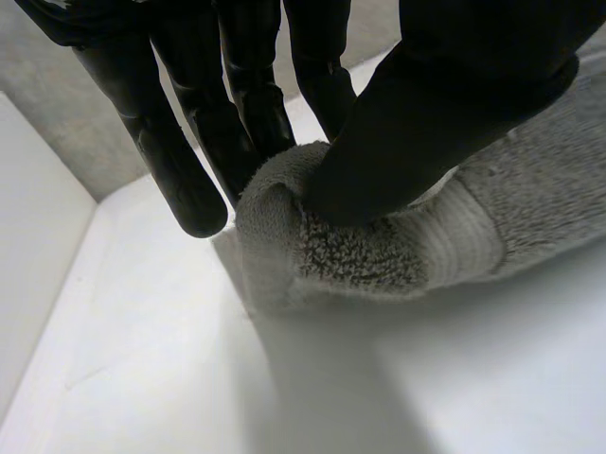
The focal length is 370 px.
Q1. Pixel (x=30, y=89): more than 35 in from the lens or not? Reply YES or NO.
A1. NO.

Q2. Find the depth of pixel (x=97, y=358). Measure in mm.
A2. 355 mm.

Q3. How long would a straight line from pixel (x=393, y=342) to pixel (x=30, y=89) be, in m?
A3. 0.766 m.

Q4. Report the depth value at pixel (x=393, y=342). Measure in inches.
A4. 9.4 in.

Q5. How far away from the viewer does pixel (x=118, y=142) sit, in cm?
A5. 74.5 cm.

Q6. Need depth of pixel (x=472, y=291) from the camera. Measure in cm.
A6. 24.5 cm.

